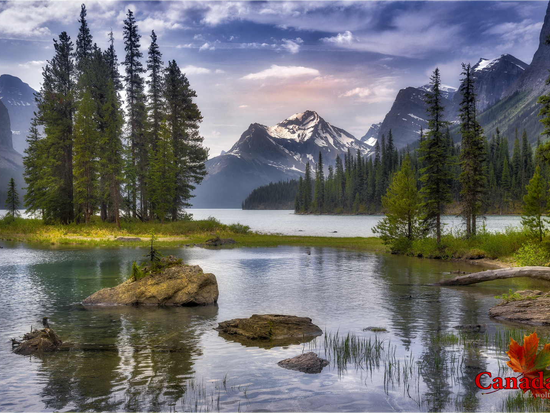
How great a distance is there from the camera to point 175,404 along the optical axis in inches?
283

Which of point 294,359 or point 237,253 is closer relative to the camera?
point 294,359

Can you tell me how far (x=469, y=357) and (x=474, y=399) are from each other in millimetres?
2770

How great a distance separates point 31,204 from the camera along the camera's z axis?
61.6 metres

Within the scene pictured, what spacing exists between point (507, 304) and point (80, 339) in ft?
53.0

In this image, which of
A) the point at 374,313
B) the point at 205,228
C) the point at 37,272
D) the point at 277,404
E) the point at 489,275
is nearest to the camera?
the point at 277,404

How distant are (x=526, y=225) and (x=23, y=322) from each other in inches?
1308

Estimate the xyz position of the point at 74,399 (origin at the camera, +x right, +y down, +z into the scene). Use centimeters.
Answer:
(-401, 387, 738)

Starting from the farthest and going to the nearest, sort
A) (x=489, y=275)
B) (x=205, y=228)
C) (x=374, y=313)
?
(x=205, y=228)
(x=489, y=275)
(x=374, y=313)

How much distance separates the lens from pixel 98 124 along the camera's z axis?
54.3m

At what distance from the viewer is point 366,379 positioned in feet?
28.1

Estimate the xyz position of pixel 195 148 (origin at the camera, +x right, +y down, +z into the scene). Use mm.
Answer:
(-13051, -9531, 59925)

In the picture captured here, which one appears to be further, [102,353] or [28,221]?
[28,221]

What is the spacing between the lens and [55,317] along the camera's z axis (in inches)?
569

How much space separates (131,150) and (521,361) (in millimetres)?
54861

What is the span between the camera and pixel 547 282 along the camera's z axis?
865 inches

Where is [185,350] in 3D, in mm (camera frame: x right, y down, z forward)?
(-2588, 4172, 10568)

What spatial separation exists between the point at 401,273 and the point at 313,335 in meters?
15.8

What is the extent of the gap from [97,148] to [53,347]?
46615mm

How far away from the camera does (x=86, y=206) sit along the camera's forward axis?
2098 inches

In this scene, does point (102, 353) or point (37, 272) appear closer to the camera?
point (102, 353)

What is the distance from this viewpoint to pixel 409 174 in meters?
38.6

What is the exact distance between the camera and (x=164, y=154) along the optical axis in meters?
53.4
